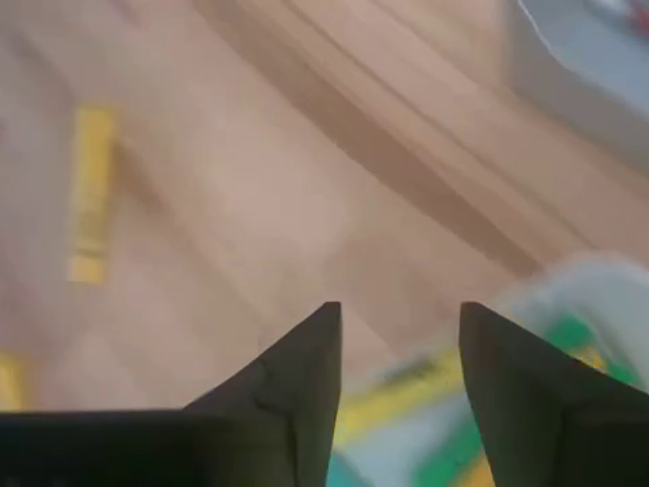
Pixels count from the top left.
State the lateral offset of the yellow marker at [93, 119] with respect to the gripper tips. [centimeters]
Around 21.8 centimeters to the left.
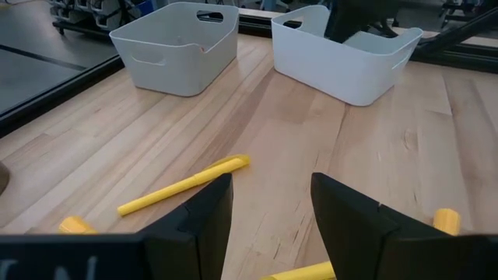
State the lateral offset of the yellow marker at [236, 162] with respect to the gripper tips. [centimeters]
Around 2.6 centimeters to the left.
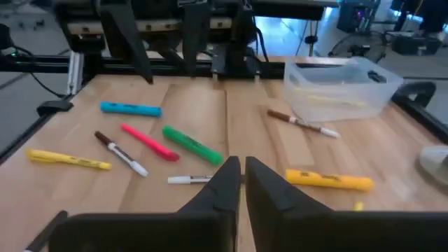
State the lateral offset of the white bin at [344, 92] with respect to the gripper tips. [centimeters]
Around 21.5 centimeters to the right.
